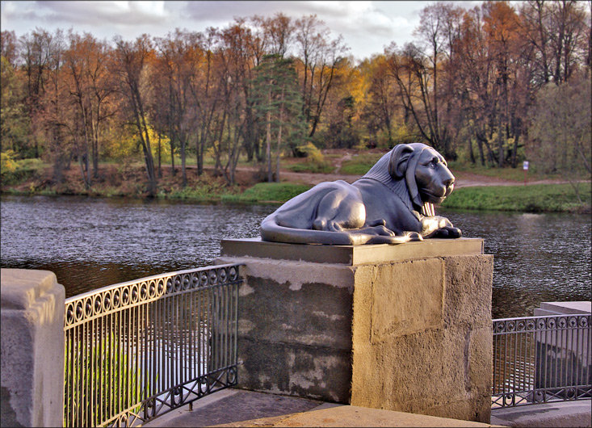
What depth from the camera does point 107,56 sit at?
59.3 m

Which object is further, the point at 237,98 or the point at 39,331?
the point at 237,98

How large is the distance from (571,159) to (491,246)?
21.6 metres

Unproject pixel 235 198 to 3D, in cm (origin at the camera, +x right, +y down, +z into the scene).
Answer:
(-462, -120, 5050)

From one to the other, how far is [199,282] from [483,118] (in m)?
54.0

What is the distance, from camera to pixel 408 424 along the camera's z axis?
4.59m

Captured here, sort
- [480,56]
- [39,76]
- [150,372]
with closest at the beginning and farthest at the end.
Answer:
[150,372]
[480,56]
[39,76]

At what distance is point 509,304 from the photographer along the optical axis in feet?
48.7

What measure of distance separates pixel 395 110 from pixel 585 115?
24871mm

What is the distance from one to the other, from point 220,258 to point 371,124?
5906cm

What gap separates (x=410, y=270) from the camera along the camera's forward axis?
574 centimetres

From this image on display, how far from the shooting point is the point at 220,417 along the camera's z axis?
474 centimetres

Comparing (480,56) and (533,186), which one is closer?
(533,186)

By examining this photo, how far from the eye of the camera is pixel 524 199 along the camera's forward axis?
141ft

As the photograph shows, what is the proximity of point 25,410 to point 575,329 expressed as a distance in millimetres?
7610

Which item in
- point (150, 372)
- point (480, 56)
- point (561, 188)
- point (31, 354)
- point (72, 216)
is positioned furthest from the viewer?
point (480, 56)

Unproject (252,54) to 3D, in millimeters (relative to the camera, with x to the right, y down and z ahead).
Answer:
(-3735, -13661, 56656)

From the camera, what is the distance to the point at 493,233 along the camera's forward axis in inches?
1101

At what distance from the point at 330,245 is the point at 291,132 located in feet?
160

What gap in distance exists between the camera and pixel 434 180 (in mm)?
6277

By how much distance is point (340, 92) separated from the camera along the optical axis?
220 ft

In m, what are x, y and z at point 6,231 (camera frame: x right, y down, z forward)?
(-11.83, 0.71, 27.00)

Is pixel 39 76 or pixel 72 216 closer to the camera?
pixel 72 216
